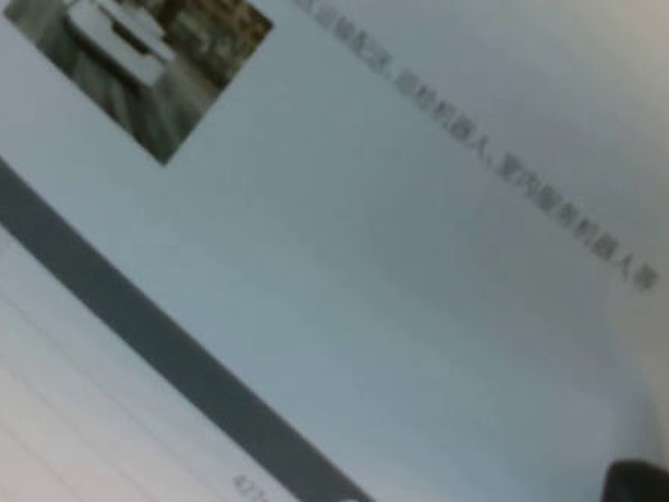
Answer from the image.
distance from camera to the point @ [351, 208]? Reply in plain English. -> Relative to the camera, the point @ [351, 208] sits at a depth of 13.2 centimeters.
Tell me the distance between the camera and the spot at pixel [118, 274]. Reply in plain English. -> The distance from the camera to the spot at pixel [118, 274] is 13.8 centimeters.
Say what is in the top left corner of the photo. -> It is a small picture showing a white object against a brown and green background.
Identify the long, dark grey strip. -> It is a plain band or border running diagonally beside the pale blue-grey area.
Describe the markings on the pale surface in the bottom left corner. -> Thin, faint parallel lines
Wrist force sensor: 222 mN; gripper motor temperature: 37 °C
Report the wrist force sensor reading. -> 222 mN
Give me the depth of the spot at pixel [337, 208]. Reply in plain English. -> The camera is separated from the spot at pixel [337, 208] by 13.2 centimeters.
